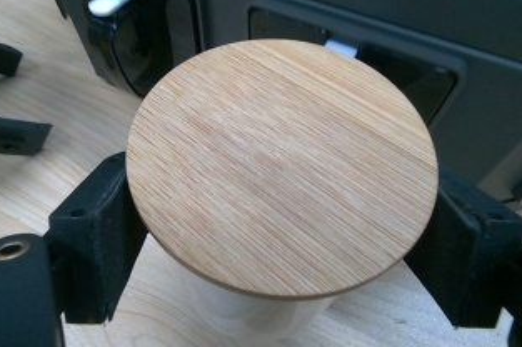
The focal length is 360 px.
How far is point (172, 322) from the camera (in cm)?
18.1
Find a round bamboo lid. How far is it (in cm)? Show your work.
Position in the image: (282, 159)
Endpoints: (127, 169), (436, 169)
Apparent size = 436 - 127 = 309 px
Physical size ≈ 6.3 cm
Depth = focal length · physical size / apparent size = 360 · 6.3 / 309 = 7.3 cm
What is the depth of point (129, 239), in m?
0.082
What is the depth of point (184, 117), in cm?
8.1
